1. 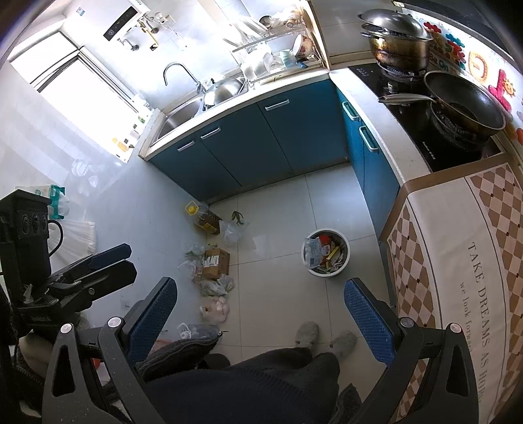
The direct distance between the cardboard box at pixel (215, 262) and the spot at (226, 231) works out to 0.2 meters.
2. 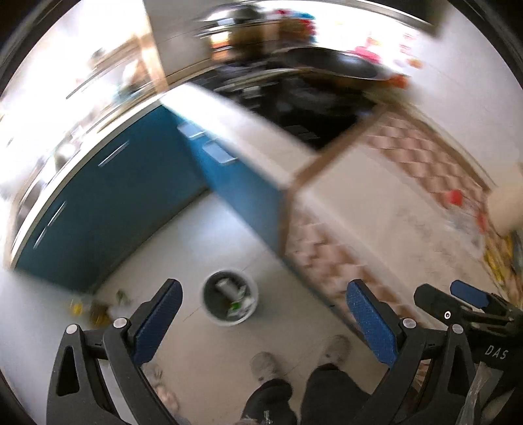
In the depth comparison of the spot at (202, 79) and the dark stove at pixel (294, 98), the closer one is the dark stove at pixel (294, 98).
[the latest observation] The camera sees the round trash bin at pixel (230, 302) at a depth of 0.9 meters.
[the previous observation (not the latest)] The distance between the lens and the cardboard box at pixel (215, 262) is 1.3 meters.
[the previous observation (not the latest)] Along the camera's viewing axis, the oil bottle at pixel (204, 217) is 1.5 meters out.
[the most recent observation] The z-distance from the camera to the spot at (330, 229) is 0.3 meters.
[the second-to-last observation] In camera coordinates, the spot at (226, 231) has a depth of 1.4 meters.
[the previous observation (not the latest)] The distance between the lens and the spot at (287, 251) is 1.3 meters.
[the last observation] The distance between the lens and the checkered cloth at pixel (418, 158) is 0.4 meters.
